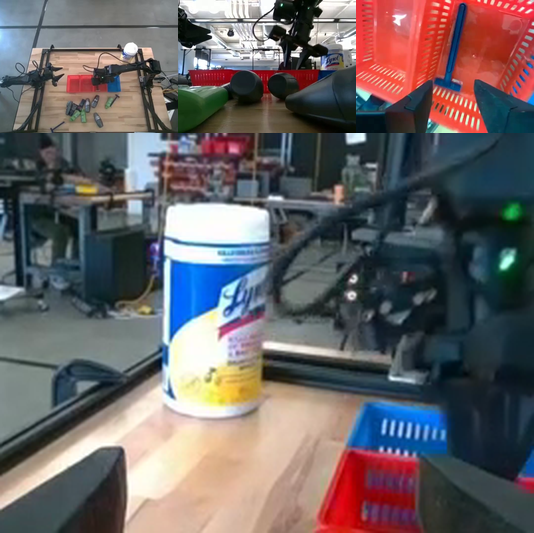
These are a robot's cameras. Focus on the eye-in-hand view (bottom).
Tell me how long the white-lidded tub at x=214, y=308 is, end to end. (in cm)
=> about 20.5 cm
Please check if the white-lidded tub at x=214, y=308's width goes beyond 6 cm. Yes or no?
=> yes
